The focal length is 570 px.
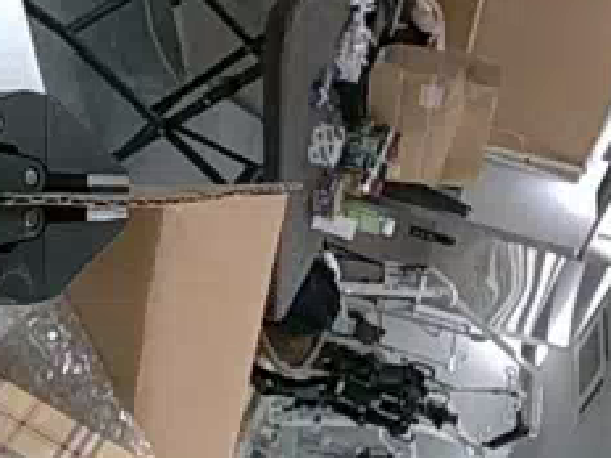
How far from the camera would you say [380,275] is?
3608 millimetres

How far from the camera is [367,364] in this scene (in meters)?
2.869

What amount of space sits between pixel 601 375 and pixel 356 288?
108.12 inches

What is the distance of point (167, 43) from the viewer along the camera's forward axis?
7.070 feet

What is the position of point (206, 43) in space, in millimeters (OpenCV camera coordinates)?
(-353, -674, 2065)

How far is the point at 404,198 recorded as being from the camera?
14.941ft

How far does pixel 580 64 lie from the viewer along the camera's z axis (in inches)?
112.73

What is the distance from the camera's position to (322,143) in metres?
1.139

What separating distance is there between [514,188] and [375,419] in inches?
111.51

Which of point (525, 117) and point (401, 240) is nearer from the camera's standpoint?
point (525, 117)

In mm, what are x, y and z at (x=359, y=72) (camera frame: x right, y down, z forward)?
(115, -332, 1183)

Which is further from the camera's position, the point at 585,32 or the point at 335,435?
the point at 335,435

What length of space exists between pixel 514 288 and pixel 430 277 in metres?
1.650

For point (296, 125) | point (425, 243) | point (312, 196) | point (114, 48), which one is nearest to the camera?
point (296, 125)

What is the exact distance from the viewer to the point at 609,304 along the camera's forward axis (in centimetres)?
489.1

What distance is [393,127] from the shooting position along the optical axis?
1487 mm

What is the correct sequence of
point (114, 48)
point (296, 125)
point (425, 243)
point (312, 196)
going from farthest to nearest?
point (425, 243)
point (114, 48)
point (312, 196)
point (296, 125)

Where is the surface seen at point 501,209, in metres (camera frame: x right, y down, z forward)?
(1.692, -0.170, 4.775)

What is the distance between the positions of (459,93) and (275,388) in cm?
216.0

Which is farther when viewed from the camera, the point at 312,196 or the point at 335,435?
the point at 335,435

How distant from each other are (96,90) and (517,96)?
2248 millimetres

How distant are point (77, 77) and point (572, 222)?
13.115 feet

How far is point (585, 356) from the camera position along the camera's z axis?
17.244ft
